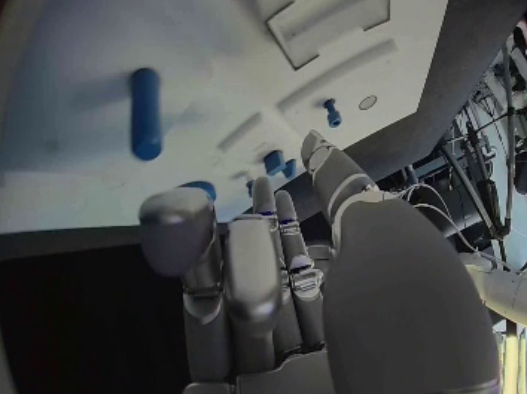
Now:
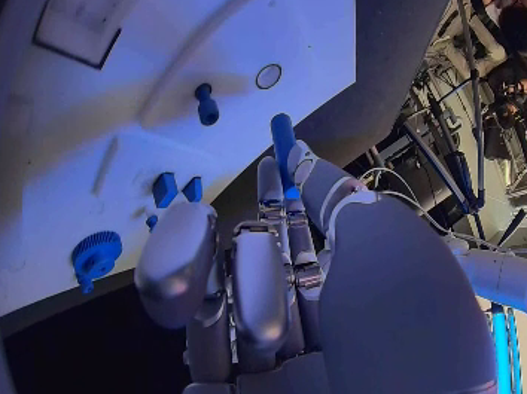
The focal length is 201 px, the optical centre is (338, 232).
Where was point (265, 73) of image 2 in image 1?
[366, 101]
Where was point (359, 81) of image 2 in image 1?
[418, 111]
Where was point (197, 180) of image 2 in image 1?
[293, 162]
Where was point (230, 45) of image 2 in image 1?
[356, 79]
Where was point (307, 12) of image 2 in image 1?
[402, 67]
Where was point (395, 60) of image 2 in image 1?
[447, 98]
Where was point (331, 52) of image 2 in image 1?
[407, 92]
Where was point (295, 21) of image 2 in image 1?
[394, 71]
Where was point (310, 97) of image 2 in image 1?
[384, 119]
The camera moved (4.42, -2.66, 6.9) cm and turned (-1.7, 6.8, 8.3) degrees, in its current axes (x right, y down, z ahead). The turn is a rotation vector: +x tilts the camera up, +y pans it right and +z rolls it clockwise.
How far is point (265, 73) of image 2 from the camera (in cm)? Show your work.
Match in image 1: (366, 101)
Lens distortion: too large to triangulate
Depth ≈ 12.7 cm
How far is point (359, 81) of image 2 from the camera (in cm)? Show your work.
Match in image 1: (418, 111)
Lens distortion: too large to triangulate
Depth ≈ 23.1 cm
